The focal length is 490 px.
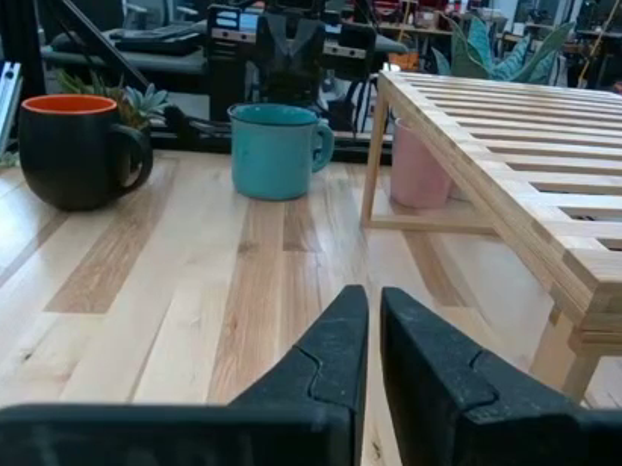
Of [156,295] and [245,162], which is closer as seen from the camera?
[156,295]

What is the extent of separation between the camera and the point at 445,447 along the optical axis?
0.203 feet

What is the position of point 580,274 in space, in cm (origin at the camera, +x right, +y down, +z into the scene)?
(8.5, 1.3, 15.3)

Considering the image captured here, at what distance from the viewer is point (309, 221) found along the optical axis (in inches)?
22.25

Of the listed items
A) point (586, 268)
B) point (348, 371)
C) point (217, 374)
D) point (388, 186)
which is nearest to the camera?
point (348, 371)

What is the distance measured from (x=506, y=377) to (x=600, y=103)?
1.548 feet

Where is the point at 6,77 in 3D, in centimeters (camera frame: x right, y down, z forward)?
(-41.7, -21.3, 68.3)

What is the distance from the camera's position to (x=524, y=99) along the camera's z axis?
1.393 feet

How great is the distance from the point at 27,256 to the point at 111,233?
0.255ft

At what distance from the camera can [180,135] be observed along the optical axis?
0.753 metres

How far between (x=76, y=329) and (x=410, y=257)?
31.0 centimetres

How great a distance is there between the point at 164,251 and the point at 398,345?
429mm

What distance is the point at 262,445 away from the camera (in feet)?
0.117

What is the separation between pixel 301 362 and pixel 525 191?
6.64 inches

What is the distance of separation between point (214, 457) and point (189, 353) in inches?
13.22

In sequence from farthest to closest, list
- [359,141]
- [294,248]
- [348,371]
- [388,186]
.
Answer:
[359,141]
[388,186]
[294,248]
[348,371]

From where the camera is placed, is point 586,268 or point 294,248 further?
point 294,248

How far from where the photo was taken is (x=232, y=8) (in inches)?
21.83

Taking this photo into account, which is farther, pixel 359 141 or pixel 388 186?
pixel 359 141

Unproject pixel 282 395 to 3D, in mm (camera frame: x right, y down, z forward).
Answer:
(-4, 20, 62)

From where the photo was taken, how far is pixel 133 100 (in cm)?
63.9

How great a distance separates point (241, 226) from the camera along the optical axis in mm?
541

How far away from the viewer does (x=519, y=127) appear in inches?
12.37
